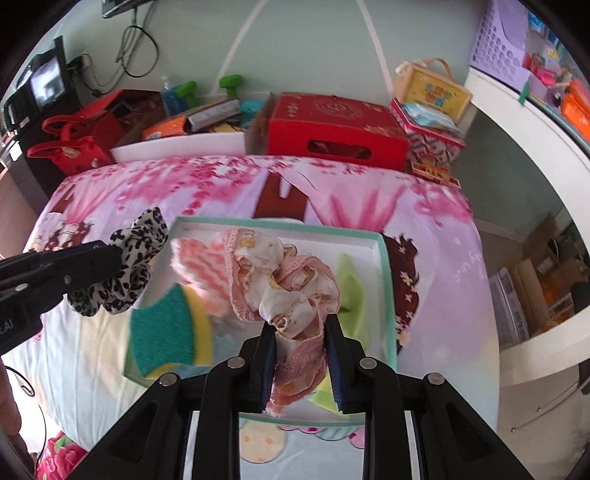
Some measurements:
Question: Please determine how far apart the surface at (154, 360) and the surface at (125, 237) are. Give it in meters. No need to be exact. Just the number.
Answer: 0.13

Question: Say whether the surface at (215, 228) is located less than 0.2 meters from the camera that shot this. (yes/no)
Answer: no

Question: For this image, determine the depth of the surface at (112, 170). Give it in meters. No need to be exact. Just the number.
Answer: 0.40

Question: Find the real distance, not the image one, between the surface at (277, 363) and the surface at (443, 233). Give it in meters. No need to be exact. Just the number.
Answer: 0.35

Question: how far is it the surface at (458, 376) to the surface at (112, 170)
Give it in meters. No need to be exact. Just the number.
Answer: 0.80

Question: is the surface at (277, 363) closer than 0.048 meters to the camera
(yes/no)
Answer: no

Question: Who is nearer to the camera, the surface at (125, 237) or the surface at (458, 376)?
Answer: surface at (125, 237)

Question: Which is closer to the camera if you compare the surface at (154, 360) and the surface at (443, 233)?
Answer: surface at (154, 360)

